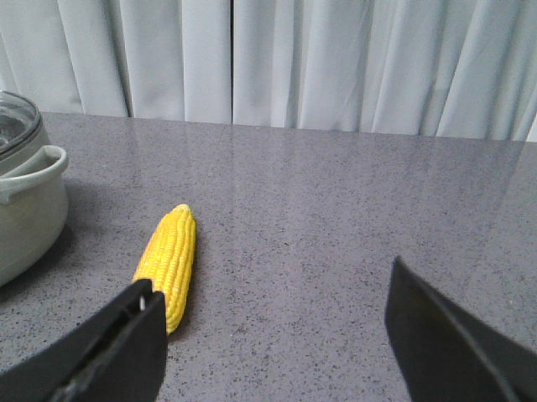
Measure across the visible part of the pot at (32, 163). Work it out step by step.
Physical span ≈ 16.3 cm
Opposite edges: (33, 105), (33, 262)
Span in the image = 262 − 105 = 157 px
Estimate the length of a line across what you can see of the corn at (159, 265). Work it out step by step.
Physical span ≈ 4.8 cm
Opposite edges: (140, 262), (191, 271)
Span in the image = √((191 − 140)² + (271 − 262)²) = 52 px
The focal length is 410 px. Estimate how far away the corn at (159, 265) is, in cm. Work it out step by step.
Distance = focal length × physical span / span in the image = 410 × 4.8 / 52 = 37.8 cm
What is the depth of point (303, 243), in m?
0.49
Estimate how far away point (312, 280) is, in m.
0.43
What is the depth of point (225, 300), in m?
0.40
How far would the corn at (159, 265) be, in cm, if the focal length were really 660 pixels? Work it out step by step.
Distance = focal length × physical span / span in the image = 660 × 4.8 / 52 = 60.9 cm
